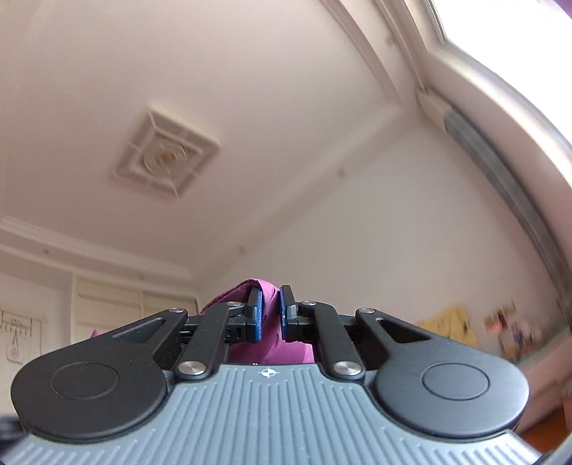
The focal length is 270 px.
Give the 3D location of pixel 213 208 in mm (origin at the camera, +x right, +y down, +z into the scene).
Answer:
(-600, -210, 2349)

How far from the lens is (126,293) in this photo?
8.081ft

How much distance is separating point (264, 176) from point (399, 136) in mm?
1240

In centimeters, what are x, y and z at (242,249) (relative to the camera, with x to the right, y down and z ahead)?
(-38.5, 17.6, 271.5)

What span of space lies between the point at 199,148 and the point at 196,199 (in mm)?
525

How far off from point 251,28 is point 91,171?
1.548m

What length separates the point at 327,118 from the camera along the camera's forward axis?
1.924m

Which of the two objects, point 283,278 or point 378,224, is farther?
point 283,278

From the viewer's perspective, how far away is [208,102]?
1573mm

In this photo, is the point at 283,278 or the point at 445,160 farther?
the point at 283,278

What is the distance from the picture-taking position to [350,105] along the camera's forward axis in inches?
73.38

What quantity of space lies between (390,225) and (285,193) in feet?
3.203

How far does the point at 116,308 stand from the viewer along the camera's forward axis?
226.0 cm

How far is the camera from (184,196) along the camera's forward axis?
7.059 feet

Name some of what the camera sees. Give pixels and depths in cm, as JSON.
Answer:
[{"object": "ceiling", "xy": [179, 72], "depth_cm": 134.2}]

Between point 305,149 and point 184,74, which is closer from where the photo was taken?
point 184,74

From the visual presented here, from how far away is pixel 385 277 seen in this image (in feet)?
6.038

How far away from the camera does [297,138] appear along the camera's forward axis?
2005mm
